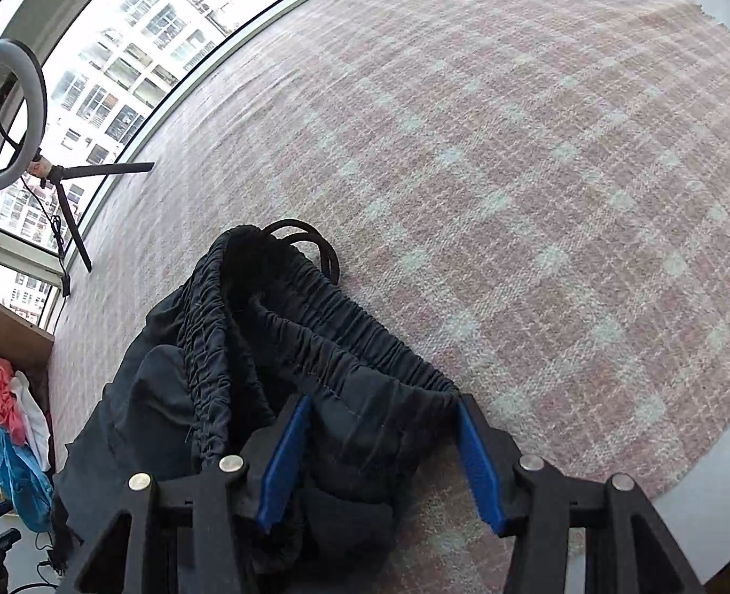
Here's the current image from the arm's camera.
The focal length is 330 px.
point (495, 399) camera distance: 4 inches.
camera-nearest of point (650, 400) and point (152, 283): Point (650, 400).
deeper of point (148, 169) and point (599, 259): Point (148, 169).
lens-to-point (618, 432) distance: 3 inches.
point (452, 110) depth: 6 inches.
